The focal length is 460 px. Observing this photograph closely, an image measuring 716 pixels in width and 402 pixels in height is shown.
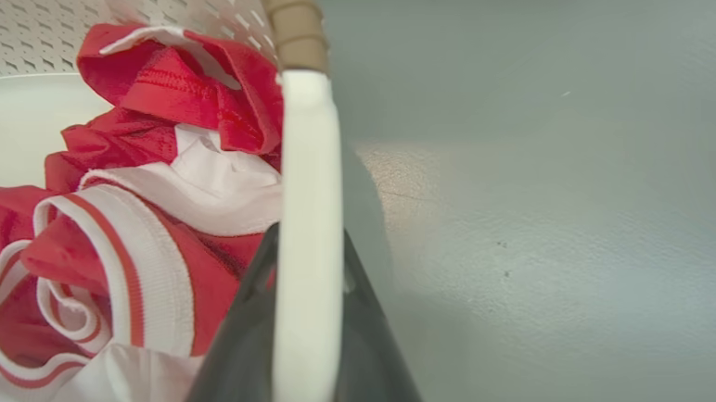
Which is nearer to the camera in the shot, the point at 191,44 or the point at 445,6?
the point at 191,44

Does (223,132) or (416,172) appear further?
(416,172)

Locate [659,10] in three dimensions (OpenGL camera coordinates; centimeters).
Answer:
(12.8, 8.1, -20.6)

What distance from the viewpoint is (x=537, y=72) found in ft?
0.696

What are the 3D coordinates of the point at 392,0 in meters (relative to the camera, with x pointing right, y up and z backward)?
(0.016, 0.098, -0.230)

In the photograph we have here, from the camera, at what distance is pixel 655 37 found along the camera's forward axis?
20.5cm

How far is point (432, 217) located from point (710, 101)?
0.122 meters

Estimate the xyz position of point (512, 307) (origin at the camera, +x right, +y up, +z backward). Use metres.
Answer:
(0.066, -0.046, -0.201)

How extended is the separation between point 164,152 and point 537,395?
7.26 inches

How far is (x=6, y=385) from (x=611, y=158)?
239 mm

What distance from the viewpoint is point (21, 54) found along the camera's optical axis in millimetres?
216

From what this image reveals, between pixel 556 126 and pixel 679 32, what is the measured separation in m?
0.063

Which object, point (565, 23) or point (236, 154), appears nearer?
point (236, 154)

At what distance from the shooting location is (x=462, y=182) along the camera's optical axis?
0.213 m

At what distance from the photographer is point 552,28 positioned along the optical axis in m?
0.213

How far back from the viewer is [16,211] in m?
0.165

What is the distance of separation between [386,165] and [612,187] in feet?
0.315

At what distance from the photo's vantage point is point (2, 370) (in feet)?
0.423

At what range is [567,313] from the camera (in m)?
0.196

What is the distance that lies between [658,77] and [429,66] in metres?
0.095

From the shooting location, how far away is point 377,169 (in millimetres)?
219
